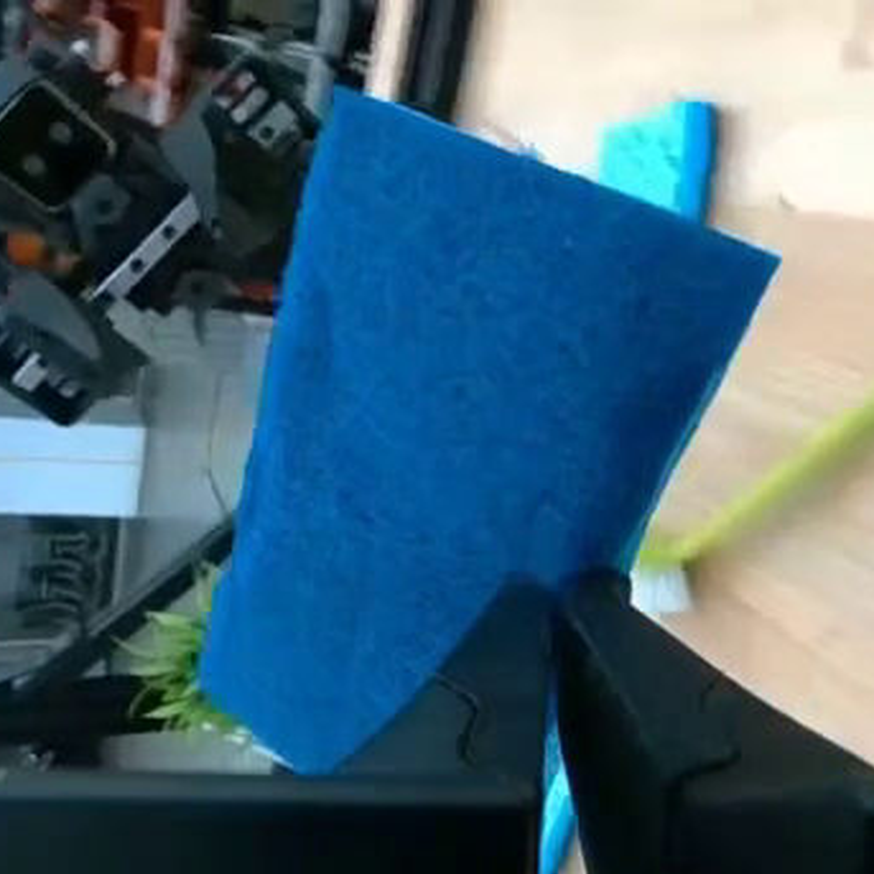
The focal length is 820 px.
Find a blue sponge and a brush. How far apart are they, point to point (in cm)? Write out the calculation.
Blue sponge: at (515, 309), depth ≈ 10.3 cm
Brush: at (663, 597), depth ≈ 31.9 cm
Gap across the image ≈ 10.2 cm
Depth gap = 31.9 − 10.3 = 21.6 cm
Total distance = √(gap across the image² + depth gap²) = √(10.2² + 21.6²) = 23.9 cm
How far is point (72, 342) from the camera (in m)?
0.33
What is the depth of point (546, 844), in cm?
38.6
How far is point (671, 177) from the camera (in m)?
0.33
